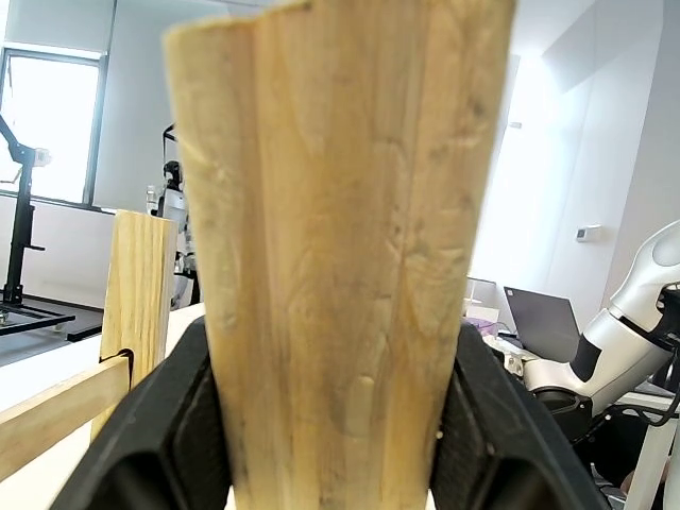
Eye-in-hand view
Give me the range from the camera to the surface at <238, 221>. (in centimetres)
Around 5.4 centimetres.
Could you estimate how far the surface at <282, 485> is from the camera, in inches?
Around 2.7 inches.
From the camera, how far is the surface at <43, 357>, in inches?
Around 18.7 inches.
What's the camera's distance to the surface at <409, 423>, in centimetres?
Around 6.3 centimetres.
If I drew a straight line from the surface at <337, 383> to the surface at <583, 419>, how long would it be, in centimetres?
Around 40.2 centimetres.
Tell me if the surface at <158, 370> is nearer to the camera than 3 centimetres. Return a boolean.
False
